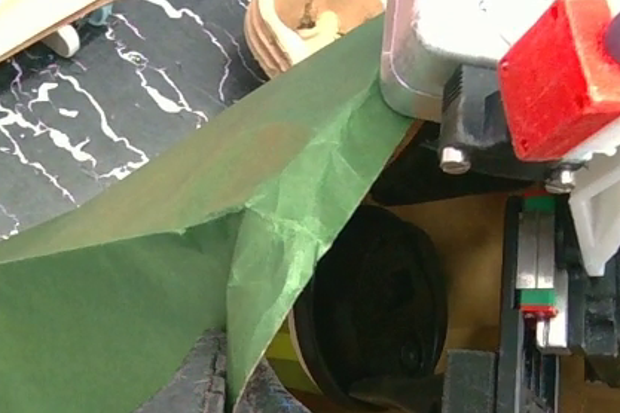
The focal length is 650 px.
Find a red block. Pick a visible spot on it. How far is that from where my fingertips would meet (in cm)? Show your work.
Where the fingertips would meet: pixel (229, 347), depth ≈ 14.9 cm
Red block: pixel (568, 89), depth ≈ 9.2 cm
Forward = object depth − fingertip depth = 9.2 − 14.9 = -5.7 cm
Right of the fingertips ≈ 5.0 cm
Down from the fingertips ≈ -4.4 cm
Distance = √(forward² + right² + down²) = √((-5.7)² + 5.0² + (-4.4)²) = 8.8 cm
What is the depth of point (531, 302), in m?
0.144
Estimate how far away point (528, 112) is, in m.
0.100
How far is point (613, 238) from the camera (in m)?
0.135
